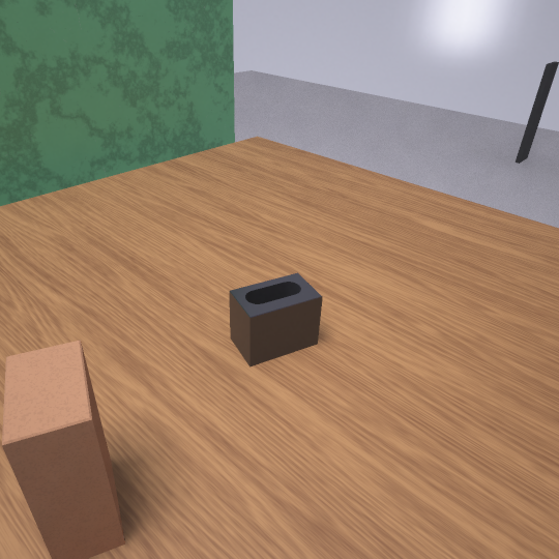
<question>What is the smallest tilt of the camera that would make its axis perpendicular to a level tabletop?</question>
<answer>Around 57°.</answer>
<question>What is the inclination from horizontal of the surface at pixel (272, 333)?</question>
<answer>Around 90°.</answer>
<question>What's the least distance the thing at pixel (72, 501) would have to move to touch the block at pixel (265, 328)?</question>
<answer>Around 0.122 m.</answer>
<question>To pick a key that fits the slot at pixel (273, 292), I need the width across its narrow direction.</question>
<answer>Around 0.020 m.</answer>
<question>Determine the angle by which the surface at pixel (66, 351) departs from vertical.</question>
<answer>Around 90°.</answer>
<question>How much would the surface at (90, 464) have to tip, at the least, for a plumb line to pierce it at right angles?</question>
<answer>Around 90°.</answer>
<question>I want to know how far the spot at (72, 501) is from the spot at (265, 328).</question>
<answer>Around 0.178 m.</answer>
